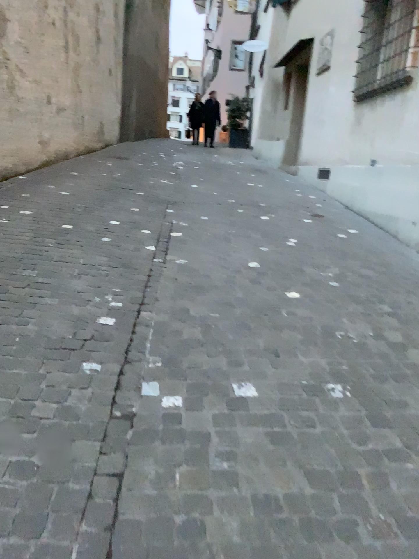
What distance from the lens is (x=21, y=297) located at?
9.36ft

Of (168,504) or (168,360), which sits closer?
(168,504)

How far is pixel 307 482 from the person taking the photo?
63.9 inches

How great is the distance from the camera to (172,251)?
403cm

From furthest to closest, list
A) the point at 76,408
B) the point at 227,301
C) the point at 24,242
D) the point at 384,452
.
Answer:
the point at 24,242
the point at 227,301
the point at 76,408
the point at 384,452

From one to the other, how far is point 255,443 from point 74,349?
3.50 ft

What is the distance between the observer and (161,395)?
81.5 inches

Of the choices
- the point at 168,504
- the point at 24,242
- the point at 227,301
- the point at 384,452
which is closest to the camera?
the point at 168,504

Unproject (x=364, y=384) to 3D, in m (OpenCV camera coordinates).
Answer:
(0.75, 0.54, 2.23)

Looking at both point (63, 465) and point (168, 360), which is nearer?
point (63, 465)

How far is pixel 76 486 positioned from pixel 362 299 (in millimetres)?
2365

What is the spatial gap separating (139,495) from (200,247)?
2.86m

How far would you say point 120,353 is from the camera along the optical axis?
2.38m

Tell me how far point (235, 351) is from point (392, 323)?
1.11m

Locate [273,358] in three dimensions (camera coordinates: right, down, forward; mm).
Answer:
(336, 444, 2420)

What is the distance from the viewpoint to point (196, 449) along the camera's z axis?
174 cm

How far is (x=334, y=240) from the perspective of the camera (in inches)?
185

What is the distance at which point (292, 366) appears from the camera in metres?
2.35

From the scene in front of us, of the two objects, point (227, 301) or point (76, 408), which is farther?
point (227, 301)

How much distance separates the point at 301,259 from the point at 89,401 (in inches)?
99.8

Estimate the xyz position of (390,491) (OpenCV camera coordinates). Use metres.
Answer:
(0.63, 0.76, 1.61)

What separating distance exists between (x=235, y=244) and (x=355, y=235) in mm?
1445

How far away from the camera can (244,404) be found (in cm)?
203
